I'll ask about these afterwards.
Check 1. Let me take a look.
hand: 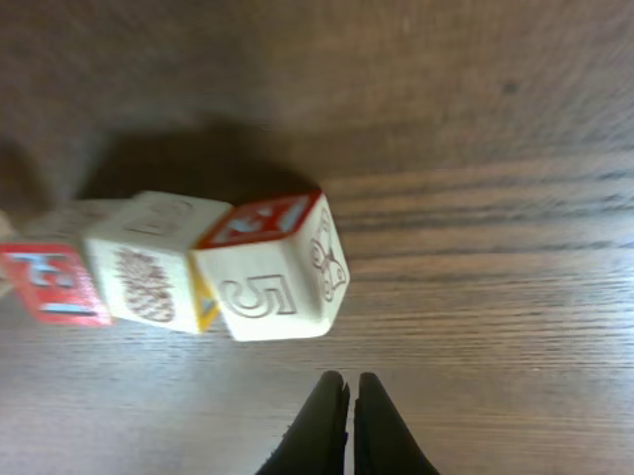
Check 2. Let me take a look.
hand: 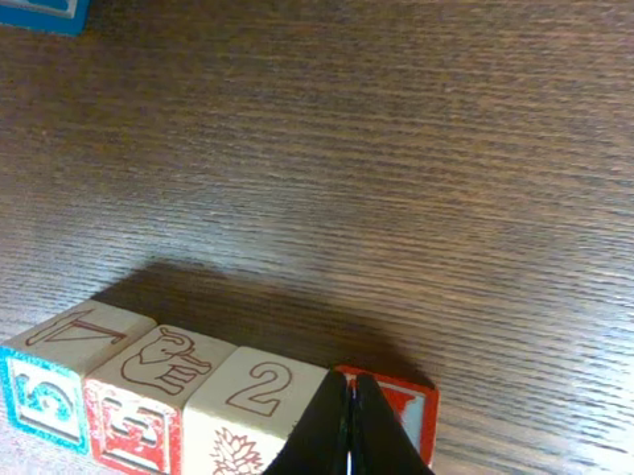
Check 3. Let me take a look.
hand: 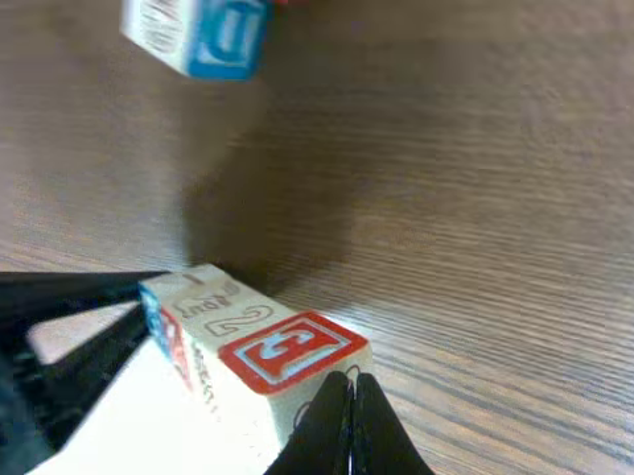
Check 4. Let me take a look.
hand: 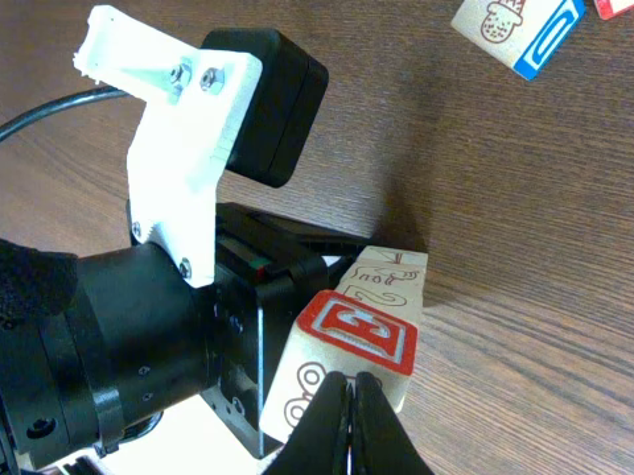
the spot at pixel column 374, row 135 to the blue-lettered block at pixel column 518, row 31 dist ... 8.7 cm
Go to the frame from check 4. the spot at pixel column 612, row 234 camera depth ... 15.7 cm
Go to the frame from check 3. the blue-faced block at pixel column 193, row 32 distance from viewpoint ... 13.2 cm
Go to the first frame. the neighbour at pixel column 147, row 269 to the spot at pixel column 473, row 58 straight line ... 9.9 cm
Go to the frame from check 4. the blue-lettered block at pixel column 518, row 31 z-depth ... 14.1 cm
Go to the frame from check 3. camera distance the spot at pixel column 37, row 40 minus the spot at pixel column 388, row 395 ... 6.9 cm
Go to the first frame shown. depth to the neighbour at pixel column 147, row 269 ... 11.9 cm
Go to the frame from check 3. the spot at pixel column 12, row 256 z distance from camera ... 32.9 cm
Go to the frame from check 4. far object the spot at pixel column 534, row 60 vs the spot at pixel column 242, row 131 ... the spot at pixel column 534, row 60
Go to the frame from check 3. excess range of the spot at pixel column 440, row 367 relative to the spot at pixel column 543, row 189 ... 3.4 cm
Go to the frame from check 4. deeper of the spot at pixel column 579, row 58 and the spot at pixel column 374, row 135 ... the spot at pixel column 374, row 135
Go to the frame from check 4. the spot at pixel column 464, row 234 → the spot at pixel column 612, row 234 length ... 5.9 cm
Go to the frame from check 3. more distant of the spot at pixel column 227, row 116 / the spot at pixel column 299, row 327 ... the spot at pixel column 227, row 116
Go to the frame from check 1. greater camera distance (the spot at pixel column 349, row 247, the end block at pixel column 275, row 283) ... the spot at pixel column 349, row 247
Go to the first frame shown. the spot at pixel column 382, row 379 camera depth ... 15.8 cm
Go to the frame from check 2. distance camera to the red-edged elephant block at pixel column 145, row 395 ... 11.0 cm
